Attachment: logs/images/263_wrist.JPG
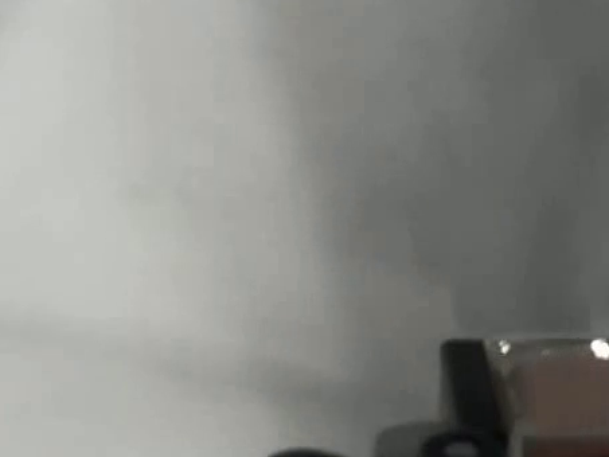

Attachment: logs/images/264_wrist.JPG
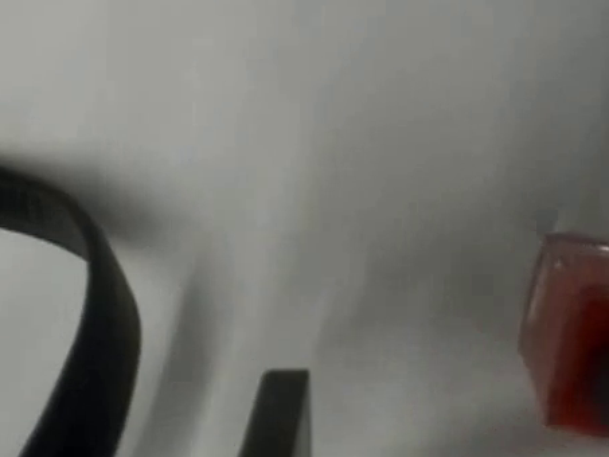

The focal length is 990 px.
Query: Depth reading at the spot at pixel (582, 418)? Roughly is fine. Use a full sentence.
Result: The camera is separated from the spot at pixel (582, 418) by 159 mm.
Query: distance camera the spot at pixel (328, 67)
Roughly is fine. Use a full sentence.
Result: Seen from the camera, the spot at pixel (328, 67) lies at a depth of 200 mm.
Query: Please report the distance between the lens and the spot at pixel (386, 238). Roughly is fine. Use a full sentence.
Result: The camera sees the spot at pixel (386, 238) at a depth of 205 mm.
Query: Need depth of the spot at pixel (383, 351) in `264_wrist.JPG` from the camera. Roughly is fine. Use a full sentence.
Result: The depth of the spot at pixel (383, 351) in `264_wrist.JPG` is 209 mm.
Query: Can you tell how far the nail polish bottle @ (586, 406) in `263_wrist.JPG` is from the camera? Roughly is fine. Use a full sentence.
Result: In camera coordinates, the nail polish bottle @ (586, 406) in `263_wrist.JPG` has a depth of 140 mm.
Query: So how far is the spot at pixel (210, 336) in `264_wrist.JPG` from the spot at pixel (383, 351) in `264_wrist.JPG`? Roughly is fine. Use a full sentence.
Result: The spot at pixel (383, 351) in `264_wrist.JPG` lies at a distance from the spot at pixel (210, 336) in `264_wrist.JPG` of about 37 mm.
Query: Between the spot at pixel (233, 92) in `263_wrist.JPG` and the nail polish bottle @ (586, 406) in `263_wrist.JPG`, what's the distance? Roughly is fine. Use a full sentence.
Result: The 3D distance between the spot at pixel (233, 92) in `263_wrist.JPG` and the nail polish bottle @ (586, 406) in `263_wrist.JPG` comes to 110 mm.
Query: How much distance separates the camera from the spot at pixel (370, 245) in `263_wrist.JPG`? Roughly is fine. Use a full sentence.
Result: The spot at pixel (370, 245) in `263_wrist.JPG` appears at a camera distance of 215 mm.
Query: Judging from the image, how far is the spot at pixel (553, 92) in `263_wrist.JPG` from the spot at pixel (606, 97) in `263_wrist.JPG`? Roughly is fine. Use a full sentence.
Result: The spot at pixel (553, 92) in `263_wrist.JPG` and the spot at pixel (606, 97) in `263_wrist.JPG` are 11 mm apart.
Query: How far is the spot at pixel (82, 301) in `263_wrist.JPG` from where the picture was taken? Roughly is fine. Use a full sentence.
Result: The distance between the lens and the spot at pixel (82, 301) in `263_wrist.JPG` is 229 mm.
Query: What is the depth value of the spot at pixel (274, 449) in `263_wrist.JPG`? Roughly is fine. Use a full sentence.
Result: The spot at pixel (274, 449) in `263_wrist.JPG` sits 225 mm from the camera.
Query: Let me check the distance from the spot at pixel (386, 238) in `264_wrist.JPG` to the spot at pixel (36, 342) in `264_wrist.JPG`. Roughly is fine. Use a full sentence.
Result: The estimated distance from the spot at pixel (36, 342) in `264_wrist.JPG` to the spot at pixel (386, 238) in `264_wrist.JPG` is 79 mm.
